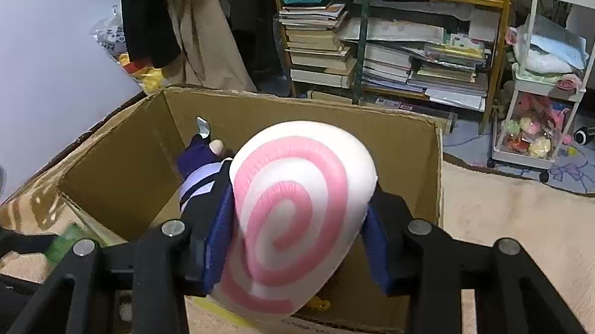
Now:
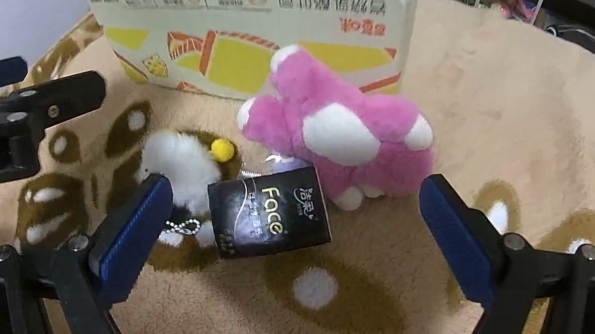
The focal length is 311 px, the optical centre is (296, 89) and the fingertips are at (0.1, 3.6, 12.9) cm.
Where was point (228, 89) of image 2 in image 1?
[217, 315]
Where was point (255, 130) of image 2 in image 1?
out of view
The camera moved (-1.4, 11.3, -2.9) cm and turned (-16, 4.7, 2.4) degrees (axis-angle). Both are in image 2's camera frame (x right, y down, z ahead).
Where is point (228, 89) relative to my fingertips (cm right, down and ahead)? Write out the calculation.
Match in image 1: (217, 315)
Lens distortion: too large to triangulate
Depth ≈ 24.0 cm
Right of the camera = (x - centre x) × depth / focal length = (228 - 296) × 24.0 / 311 = -5.2 cm
Down from the camera = (y - centre y) × depth / focal length = (89 - 89) × 24.0 / 311 = 0.0 cm
From the fingertips = (right, down, depth) - fingertips = (-5.2, 0.0, 24.0) - (0.1, 3.6, 12.9) = (-5.3, -3.6, 11.1) cm
Between the fingers? no
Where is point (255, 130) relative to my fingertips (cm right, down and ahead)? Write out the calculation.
Match in image 1: out of view, so can't triangulate
Depth ≈ 17.6 cm
Right of the camera = (x - centre x) × depth / focal length = (255 - 296) × 17.6 / 311 = -2.3 cm
Down from the camera = (y - centre y) × depth / focal length = (130 - 89) × 17.6 / 311 = 2.3 cm
From the fingertips = (right, down, depth) - fingertips = (-2.3, 2.3, 17.6) - (0.1, 3.6, 12.9) = (-2.4, -1.3, 4.7) cm
Between the fingers? no
